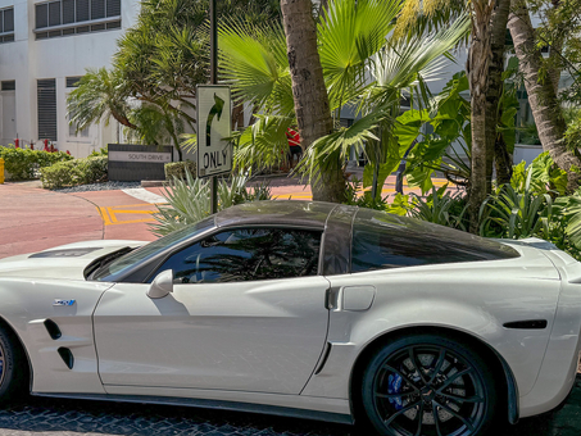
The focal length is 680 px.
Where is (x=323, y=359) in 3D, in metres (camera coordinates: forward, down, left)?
(3.80, 0.78, -0.18)

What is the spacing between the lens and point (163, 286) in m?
3.90

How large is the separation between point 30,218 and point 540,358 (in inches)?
477

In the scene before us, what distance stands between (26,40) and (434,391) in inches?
1242

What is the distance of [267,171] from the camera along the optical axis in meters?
23.8

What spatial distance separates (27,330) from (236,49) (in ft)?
14.3

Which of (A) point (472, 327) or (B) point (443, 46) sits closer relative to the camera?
(A) point (472, 327)

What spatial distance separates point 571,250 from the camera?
6232mm

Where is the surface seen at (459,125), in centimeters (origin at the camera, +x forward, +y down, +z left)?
(828, -111, -201)

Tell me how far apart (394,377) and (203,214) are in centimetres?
411

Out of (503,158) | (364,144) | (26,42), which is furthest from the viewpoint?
(26,42)

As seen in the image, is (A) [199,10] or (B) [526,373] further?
(A) [199,10]

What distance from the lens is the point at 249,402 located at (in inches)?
156

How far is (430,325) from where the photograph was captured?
3.70 m

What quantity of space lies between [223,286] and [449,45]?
4215 millimetres

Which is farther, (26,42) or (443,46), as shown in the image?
(26,42)

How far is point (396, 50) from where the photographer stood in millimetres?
7431

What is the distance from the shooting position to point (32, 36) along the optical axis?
3112cm

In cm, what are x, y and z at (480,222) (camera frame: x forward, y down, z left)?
(717, 5, -195)

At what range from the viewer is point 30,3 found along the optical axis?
3082cm

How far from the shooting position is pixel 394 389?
3.83 m

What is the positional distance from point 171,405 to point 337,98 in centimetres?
416

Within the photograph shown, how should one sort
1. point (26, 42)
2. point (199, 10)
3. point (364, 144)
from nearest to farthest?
point (364, 144) → point (199, 10) → point (26, 42)
